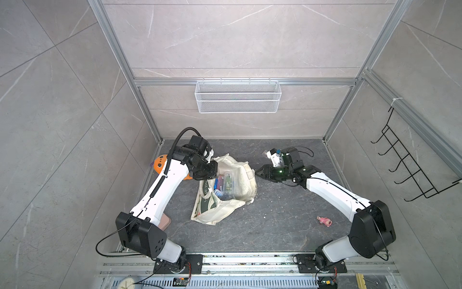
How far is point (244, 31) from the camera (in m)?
0.768
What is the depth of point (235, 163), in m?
0.839
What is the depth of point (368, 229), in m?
0.428
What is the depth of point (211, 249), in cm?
79.3
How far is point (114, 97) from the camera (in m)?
0.812
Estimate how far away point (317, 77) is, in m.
0.932
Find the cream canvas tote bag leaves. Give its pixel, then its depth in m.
(209, 209), 0.722 m
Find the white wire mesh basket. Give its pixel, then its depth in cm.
(249, 99), 95.5 cm
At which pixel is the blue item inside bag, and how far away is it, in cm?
(219, 186), 92.4 cm
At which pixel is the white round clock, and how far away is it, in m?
(126, 283), 0.676 m
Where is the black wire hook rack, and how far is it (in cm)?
(395, 146), 74.9 cm
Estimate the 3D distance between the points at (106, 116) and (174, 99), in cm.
37.4
